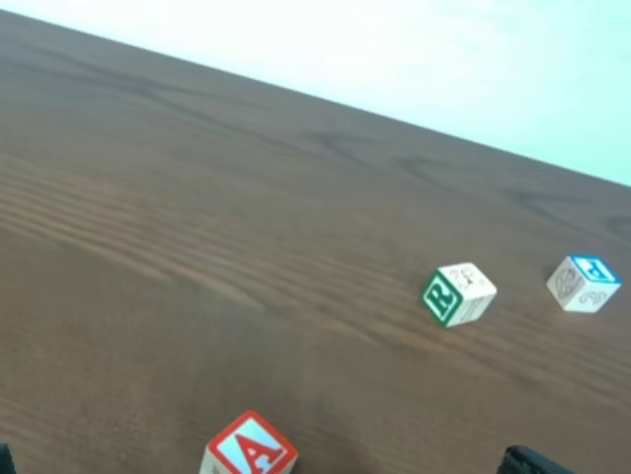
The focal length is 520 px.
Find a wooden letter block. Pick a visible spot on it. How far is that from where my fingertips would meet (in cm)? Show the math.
Where the fingertips would meet: pixel (246, 473), depth ~ 9.5 cm
Wooden letter block: pixel (583, 282), depth ~ 36.4 cm
Forward = object depth - fingertip depth = 36.4 - 9.5 = 26.9 cm
Right of the fingertips ~ 23.6 cm
Down from the fingertips ~ -3.9 cm
Straight-line distance = sqrt(forward**2 + right**2 + down**2) = sqrt(26.9**2 + 23.6**2 + (-3.9)**2) = 36.0 cm
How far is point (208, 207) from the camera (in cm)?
39.2
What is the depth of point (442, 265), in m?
0.40
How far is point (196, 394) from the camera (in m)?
0.27
